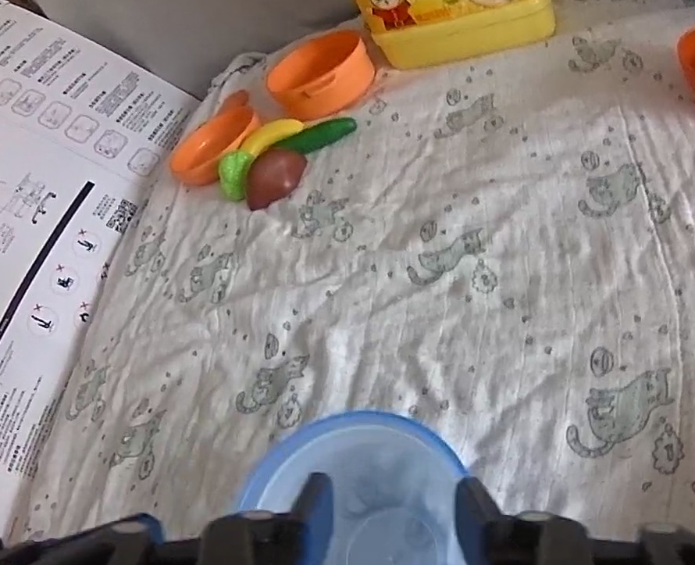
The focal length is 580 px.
point (636, 249) z-depth (centimeters) = 26.0
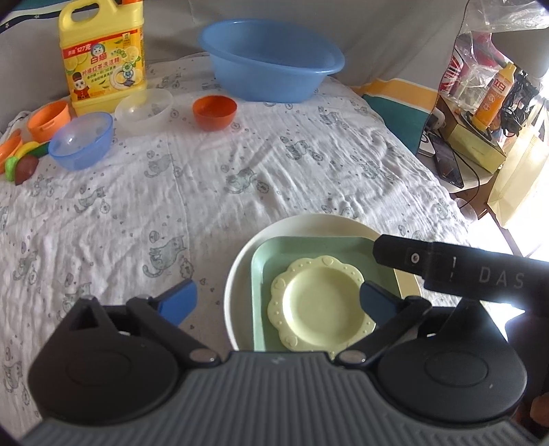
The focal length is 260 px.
point (404, 210) z-depth (centimeters) = 31.2
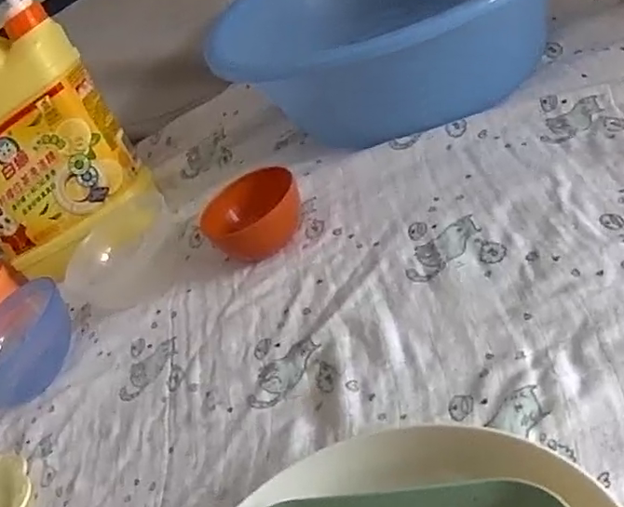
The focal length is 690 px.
point (546, 32) z-depth (centimeters) = 45.8
